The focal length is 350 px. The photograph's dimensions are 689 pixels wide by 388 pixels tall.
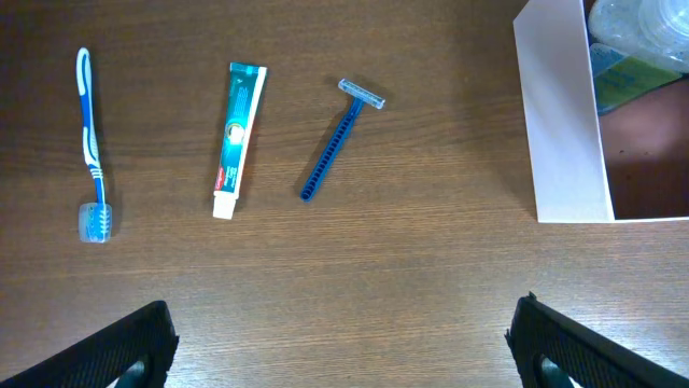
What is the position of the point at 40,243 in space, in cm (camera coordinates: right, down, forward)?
(-29.0, 4.6, 32.9)

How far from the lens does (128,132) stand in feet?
1.099

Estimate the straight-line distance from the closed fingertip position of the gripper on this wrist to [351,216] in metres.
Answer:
0.223

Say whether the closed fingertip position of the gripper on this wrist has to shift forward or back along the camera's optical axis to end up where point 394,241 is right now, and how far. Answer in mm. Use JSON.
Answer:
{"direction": "forward", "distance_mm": 219}

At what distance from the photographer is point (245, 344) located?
1.026ft

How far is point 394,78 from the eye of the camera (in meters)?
0.328

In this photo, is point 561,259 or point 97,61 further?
point 97,61

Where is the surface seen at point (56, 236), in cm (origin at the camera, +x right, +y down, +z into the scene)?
(-27.4, 4.0, 32.9)

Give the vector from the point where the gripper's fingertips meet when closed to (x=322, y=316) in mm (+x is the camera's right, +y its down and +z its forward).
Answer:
(-19, 75, 217)

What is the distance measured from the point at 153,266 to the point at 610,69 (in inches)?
15.66

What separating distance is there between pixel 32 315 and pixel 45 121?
0.608 feet

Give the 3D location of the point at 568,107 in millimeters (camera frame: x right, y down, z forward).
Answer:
(158, -61, 244)

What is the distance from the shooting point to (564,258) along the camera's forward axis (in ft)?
1.006

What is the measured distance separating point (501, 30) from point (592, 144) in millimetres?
162

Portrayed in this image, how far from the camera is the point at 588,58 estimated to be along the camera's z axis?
0.217 m

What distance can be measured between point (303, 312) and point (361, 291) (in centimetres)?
5.5

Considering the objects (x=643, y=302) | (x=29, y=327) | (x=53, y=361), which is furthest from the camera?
(x=29, y=327)

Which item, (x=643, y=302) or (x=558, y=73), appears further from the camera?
(x=643, y=302)

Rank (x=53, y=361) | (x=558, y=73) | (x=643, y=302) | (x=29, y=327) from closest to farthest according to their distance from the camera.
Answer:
(x=53, y=361) < (x=558, y=73) < (x=643, y=302) < (x=29, y=327)

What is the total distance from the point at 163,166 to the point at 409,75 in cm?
24.8

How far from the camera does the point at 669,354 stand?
296 mm

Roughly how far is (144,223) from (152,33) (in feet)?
0.613

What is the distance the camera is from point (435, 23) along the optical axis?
0.331 metres

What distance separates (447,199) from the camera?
316 millimetres

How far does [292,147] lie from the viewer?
0.326 meters

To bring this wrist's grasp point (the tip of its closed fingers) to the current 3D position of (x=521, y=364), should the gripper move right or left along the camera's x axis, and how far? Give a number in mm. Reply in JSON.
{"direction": "right", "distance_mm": 47}
